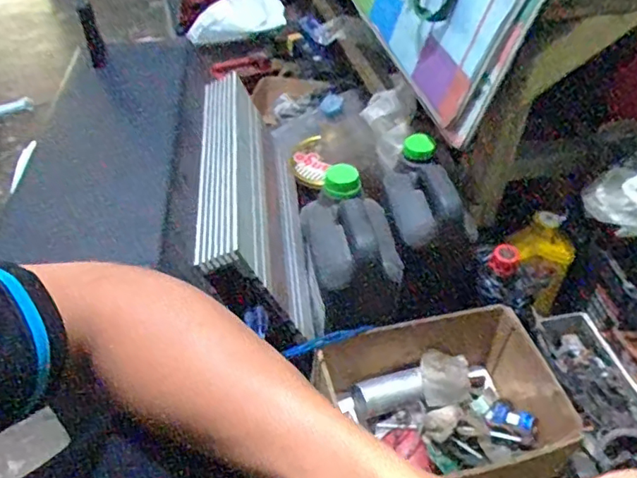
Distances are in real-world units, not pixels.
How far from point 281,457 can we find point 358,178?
53.2 cm

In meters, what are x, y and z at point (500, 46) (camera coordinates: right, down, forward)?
(0.206, -0.218, 0.637)

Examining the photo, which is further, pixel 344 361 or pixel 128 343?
pixel 344 361

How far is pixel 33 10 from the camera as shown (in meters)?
2.03

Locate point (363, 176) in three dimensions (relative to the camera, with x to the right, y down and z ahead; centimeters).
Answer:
(6.1, -8.4, 74.9)

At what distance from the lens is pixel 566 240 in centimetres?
84.9

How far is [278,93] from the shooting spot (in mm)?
1378

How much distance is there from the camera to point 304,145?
1091mm

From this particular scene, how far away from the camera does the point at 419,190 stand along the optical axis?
2.651ft

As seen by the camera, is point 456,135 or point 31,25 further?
point 31,25

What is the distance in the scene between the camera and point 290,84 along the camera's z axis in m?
1.38

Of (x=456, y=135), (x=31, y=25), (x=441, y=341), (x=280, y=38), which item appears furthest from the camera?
(x=31, y=25)

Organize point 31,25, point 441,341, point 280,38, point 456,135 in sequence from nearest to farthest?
1. point 456,135
2. point 441,341
3. point 280,38
4. point 31,25

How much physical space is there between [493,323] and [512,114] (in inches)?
11.10

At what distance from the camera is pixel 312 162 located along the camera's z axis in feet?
3.56

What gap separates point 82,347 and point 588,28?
0.62 metres

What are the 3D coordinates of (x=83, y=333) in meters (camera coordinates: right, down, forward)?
(-0.131, 0.053, 0.304)

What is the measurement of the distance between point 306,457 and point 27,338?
16.8 centimetres

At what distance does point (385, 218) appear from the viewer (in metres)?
0.80

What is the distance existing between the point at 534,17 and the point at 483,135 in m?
0.16

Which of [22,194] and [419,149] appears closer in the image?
[419,149]

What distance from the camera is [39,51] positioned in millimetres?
2127
